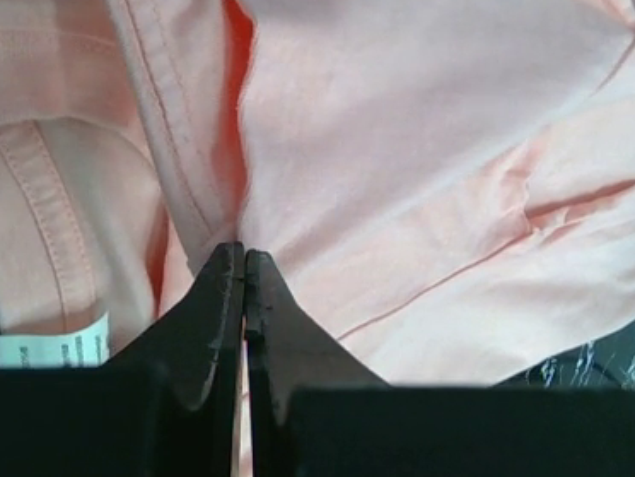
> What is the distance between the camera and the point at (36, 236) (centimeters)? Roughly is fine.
18 centimeters
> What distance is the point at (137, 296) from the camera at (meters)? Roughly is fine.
0.20 meters
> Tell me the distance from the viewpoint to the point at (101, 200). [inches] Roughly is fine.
7 inches
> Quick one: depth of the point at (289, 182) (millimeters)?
204 millimeters
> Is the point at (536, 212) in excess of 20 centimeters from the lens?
Yes
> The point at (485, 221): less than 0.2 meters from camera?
No
